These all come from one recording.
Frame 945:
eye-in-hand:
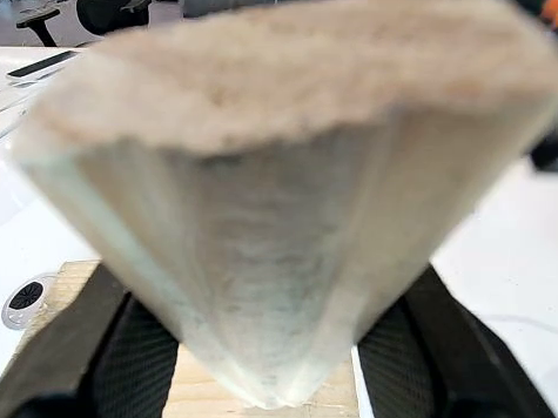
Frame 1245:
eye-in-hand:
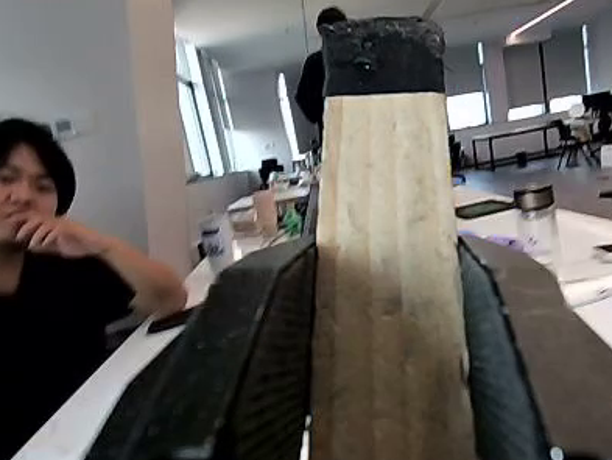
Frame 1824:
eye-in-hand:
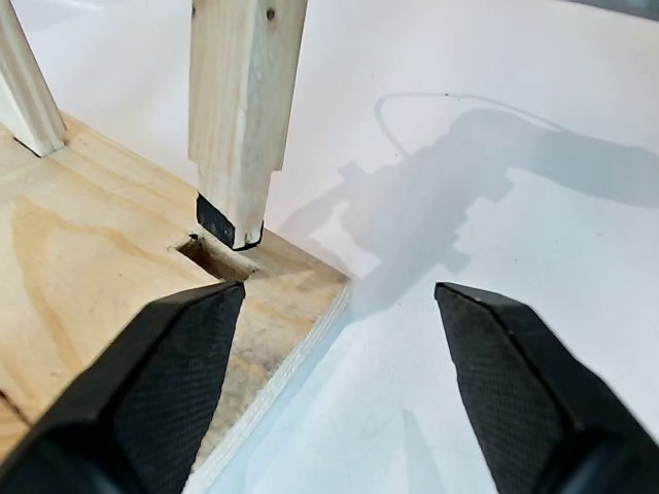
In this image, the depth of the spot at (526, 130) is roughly 0.255 m.
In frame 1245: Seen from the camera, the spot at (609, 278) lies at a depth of 0.732 m.
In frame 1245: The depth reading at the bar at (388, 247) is 0.091 m.
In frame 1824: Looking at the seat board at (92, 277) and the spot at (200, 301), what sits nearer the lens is the spot at (200, 301).
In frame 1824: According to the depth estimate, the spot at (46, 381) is 0.103 m from the camera.
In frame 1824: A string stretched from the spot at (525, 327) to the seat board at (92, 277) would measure 0.152 m.
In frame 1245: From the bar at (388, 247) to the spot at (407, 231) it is 0.005 m.
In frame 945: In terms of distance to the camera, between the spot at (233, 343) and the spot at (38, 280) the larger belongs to the spot at (38, 280).
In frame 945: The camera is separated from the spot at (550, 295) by 0.241 m.
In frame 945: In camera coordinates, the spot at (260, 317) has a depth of 0.063 m.
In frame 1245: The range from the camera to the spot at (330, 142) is 0.107 m.
